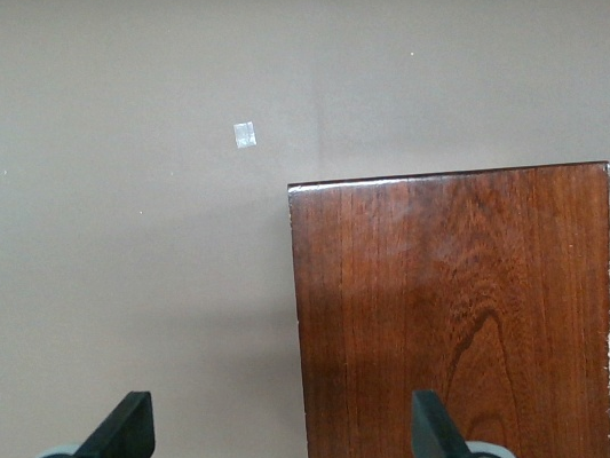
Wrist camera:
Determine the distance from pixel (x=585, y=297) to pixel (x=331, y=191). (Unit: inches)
8.8 inches.
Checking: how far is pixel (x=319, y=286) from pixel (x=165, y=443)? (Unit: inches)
15.2 inches.
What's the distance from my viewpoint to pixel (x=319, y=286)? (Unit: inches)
14.1 inches.
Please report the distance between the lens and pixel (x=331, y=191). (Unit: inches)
14.0 inches.
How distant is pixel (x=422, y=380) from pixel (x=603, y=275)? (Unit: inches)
6.6 inches.
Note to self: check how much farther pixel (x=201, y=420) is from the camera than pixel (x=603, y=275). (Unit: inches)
8.6 inches.
